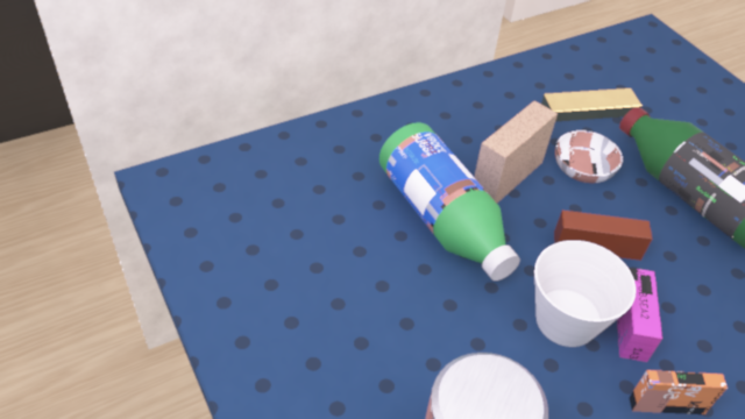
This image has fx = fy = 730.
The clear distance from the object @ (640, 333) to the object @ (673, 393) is 0.03 metres.
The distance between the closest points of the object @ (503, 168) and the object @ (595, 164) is 0.01 metres.
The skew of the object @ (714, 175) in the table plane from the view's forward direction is 38°.
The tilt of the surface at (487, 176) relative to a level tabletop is 90°.
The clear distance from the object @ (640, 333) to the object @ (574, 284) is 0.01 metres.
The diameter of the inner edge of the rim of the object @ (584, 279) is 0.08 metres.
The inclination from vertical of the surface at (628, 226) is 90°.
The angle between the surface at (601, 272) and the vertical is 13°.
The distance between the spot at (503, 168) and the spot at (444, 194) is 0.07 metres.
